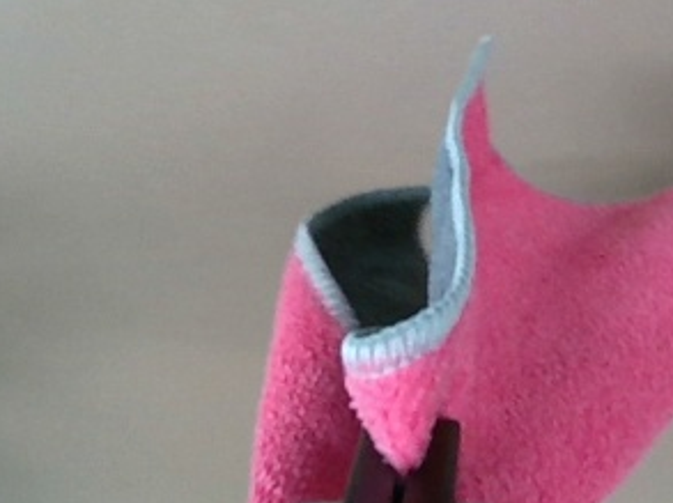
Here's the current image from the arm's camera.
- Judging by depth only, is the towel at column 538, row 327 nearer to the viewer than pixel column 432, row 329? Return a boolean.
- false
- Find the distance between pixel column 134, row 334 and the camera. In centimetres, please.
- 59.8 centimetres
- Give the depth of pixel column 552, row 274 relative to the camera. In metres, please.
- 0.215 metres
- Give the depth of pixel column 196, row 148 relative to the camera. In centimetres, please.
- 53.3 centimetres
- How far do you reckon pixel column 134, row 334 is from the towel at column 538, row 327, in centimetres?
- 43.5 centimetres
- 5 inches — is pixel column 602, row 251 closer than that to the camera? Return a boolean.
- false
